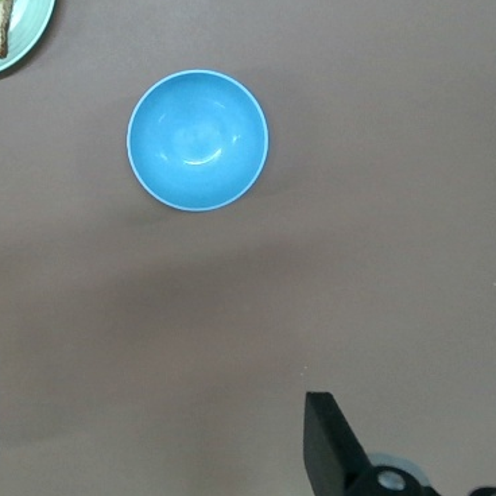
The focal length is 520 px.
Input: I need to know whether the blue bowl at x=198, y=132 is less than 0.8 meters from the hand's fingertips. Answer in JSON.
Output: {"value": true}
